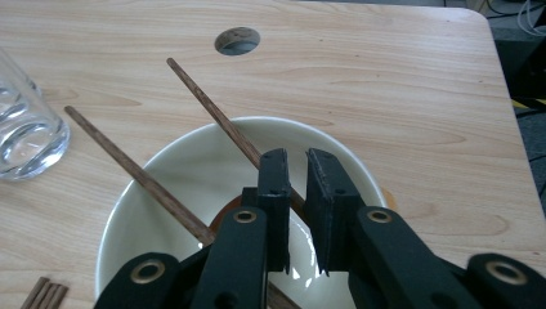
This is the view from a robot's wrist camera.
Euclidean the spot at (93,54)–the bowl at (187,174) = 25.2 cm.
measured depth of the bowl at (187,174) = 15.1 cm.
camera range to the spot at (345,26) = 29.6 cm.
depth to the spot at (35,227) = 19.9 cm.
